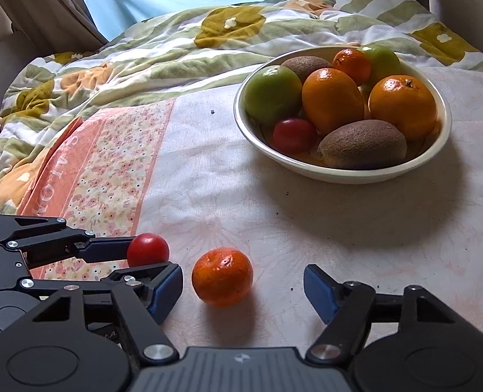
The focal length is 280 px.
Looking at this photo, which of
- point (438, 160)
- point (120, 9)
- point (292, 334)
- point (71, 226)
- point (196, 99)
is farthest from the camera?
point (120, 9)

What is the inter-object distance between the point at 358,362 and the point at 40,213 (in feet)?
1.19

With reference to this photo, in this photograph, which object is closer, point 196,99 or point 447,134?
point 447,134

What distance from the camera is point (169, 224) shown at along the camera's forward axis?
0.23m

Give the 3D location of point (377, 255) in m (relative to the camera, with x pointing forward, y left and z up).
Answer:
(0.177, -0.094, -0.040)

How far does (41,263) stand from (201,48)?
34.68 inches

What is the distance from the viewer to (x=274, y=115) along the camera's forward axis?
0.775 ft

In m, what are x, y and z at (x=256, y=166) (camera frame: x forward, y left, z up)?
(0.250, -0.013, 0.026)

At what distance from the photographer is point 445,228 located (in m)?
0.17

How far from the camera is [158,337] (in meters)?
0.06

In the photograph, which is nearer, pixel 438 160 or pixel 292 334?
pixel 292 334

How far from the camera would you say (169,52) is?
0.87 meters

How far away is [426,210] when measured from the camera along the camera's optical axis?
7.31 inches

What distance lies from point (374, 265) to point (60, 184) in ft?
1.18

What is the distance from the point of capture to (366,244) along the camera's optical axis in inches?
7.23

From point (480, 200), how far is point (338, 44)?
0.66 meters

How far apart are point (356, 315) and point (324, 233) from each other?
0.13 metres

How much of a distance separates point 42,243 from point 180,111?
234 mm

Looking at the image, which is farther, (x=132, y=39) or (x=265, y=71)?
(x=132, y=39)

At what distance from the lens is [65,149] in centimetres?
34.9

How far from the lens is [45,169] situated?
0.31 meters

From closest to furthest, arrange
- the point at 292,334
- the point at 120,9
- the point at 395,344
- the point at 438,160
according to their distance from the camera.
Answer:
the point at 395,344 → the point at 292,334 → the point at 438,160 → the point at 120,9

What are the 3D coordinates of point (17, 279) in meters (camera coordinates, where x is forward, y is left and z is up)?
(0.112, 0.120, -0.044)
